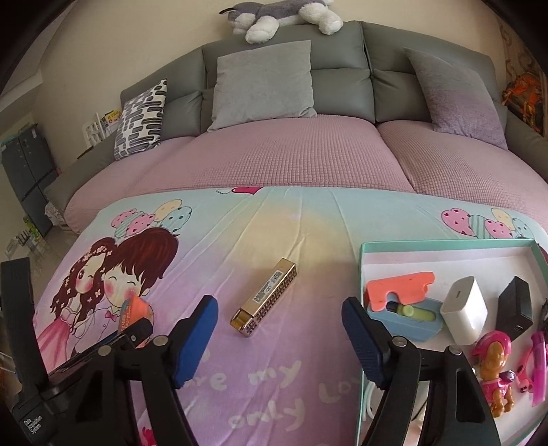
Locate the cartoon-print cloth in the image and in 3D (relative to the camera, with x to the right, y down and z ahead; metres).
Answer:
(267, 220), at (-0.013, -0.029, 0.273)

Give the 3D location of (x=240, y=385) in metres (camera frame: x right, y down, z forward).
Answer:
(-0.031, 0.118, 0.144)

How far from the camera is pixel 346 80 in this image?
62.4 cm

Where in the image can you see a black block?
(515,307)

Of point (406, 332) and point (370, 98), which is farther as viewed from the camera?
point (370, 98)

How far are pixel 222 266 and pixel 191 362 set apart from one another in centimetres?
16.5

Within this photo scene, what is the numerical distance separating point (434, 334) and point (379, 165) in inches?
13.33

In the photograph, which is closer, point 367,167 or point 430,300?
point 430,300

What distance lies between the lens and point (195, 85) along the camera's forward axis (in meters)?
0.810

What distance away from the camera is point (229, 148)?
50.7cm

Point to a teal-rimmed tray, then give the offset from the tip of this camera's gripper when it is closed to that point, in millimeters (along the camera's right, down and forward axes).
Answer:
[445, 242], offset (170, -37, 36)

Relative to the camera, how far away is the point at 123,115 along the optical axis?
776 millimetres

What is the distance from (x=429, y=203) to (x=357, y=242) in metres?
0.151

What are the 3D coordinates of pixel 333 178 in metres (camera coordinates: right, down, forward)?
(0.099, -0.114, 0.355)

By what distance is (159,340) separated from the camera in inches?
2.80

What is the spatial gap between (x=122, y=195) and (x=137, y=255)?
18.00 inches

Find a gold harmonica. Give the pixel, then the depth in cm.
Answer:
[265, 297], 17.8 cm

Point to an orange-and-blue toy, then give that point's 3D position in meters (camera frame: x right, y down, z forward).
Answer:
[404, 302], at (0.104, 0.049, 0.146)

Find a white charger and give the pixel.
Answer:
[464,314]

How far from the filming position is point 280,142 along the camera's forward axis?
473mm

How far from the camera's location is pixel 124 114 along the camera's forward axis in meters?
0.770

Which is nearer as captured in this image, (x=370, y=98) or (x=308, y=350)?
(x=308, y=350)

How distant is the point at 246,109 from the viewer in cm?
63.5
